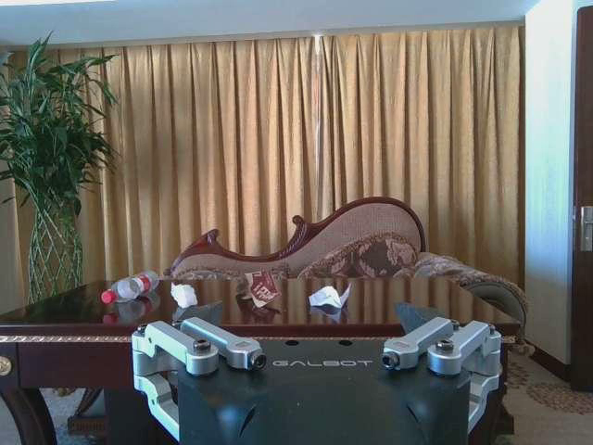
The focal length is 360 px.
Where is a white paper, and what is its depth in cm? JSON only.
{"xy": [182, 292], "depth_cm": 91.7}
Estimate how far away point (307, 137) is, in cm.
287.9
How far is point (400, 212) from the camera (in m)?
2.32
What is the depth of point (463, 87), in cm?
282.7
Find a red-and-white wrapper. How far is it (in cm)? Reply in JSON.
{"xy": [262, 289], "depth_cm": 94.6}
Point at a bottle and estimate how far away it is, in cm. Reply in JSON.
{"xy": [128, 287], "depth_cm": 95.7}
